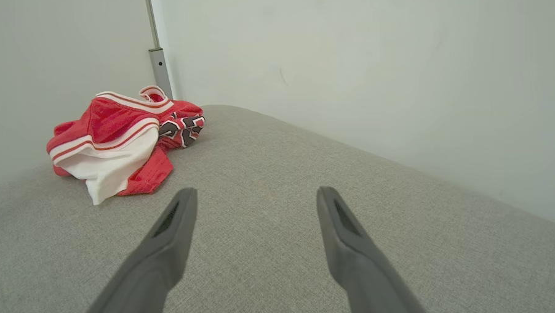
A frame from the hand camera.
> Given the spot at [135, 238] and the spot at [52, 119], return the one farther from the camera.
Farther: the spot at [52, 119]
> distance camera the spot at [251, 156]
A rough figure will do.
370 mm, roughly.
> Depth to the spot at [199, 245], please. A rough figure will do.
Roughly 242 mm from the viewpoint.
